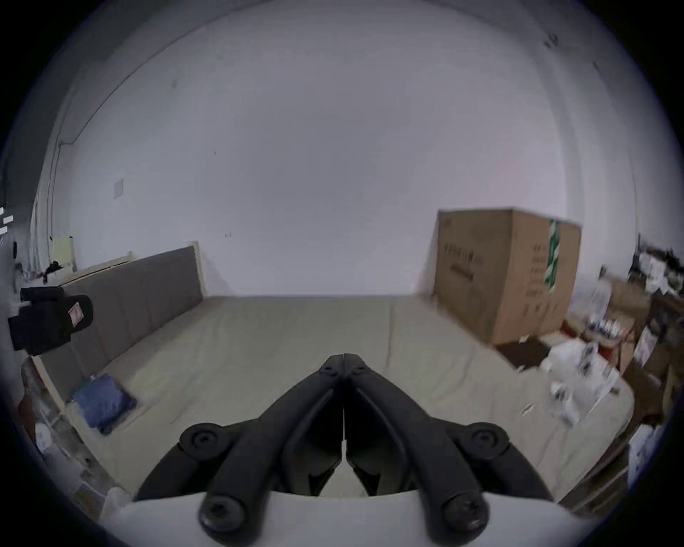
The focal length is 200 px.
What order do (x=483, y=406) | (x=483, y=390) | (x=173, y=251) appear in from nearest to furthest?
(x=483, y=406) < (x=483, y=390) < (x=173, y=251)

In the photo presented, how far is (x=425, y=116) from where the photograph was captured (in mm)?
886

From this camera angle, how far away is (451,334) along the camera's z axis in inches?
27.75

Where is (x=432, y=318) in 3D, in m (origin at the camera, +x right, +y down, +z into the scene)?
(0.411, 0.205, 0.848)

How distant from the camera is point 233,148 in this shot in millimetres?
964

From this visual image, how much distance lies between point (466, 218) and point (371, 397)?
3.045 feet

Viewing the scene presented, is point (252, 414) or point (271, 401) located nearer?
point (252, 414)

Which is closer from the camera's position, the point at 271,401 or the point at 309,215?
the point at 271,401

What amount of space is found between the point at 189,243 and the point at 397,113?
154.5cm

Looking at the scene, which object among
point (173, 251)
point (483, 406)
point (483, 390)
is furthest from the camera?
point (173, 251)

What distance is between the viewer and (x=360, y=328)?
2.619 feet

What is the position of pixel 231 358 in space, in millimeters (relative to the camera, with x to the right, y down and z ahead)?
(-377, 288, 588)

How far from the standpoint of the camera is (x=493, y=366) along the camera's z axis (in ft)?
1.595

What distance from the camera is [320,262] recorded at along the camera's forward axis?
113.8 centimetres

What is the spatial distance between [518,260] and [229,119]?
64.81 inches

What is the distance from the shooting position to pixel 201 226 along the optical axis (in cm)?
109.1

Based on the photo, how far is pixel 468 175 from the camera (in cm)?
97.5

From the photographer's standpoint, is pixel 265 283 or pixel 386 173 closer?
pixel 386 173

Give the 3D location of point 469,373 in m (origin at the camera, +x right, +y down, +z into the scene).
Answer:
(0.385, 0.300, 0.487)

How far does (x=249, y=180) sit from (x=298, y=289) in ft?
2.349

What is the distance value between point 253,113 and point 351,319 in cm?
131.5

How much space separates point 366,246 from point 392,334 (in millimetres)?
538

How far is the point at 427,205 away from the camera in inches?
41.01
